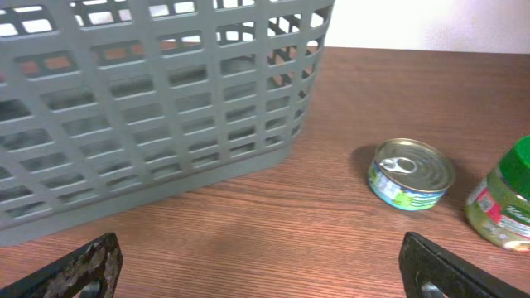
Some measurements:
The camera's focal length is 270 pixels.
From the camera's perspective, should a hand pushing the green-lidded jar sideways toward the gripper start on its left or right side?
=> Right
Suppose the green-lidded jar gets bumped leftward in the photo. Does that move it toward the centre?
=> Yes
